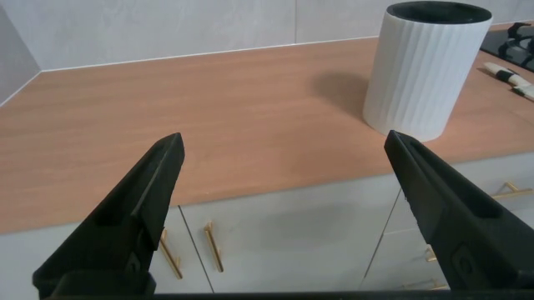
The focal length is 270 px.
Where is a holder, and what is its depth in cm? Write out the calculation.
Pixel: (424, 67)
Edge pixels: (375, 57), (465, 77)
Size in the image = √((465 - 375)² + (77 - 57)²) = 92 px
Physical size ≈ 13.7 cm
Distance from the camera = focal length × physical size / size in the image = 270 × 13.7 / 92 = 40.2 cm
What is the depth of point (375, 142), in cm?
47.2
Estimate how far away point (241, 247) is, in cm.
51.8
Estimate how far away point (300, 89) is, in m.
0.633
